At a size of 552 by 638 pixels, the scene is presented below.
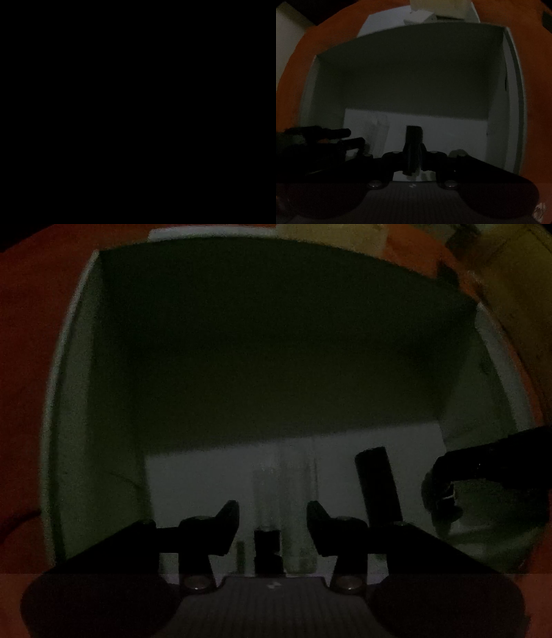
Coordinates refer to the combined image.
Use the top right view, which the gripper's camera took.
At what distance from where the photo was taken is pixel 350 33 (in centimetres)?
39.1

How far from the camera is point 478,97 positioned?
214 millimetres

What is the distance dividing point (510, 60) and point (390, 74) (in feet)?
0.77

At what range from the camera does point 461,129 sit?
0.712 ft

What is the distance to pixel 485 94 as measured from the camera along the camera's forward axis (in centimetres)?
20.9

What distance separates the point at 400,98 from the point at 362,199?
22.7cm

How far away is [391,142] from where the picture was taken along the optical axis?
24.9 cm

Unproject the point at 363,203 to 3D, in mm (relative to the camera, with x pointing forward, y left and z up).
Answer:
(41, 21, -36)

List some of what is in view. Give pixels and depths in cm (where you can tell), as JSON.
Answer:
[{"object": "clear tubes", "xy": [379, 130]}, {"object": "small white block", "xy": [419, 19], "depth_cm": 21.8}, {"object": "pale sheet", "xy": [372, 25], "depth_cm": 30.4}]

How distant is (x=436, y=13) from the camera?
22.1 cm

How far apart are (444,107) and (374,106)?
0.15 m

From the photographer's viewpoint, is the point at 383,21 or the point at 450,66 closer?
the point at 450,66

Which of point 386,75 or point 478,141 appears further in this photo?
point 386,75

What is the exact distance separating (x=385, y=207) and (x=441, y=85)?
0.743ft

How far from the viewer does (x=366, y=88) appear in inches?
11.30

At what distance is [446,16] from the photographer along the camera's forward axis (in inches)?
8.62

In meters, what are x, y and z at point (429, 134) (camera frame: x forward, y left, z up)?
(0.232, -0.024, -0.033)
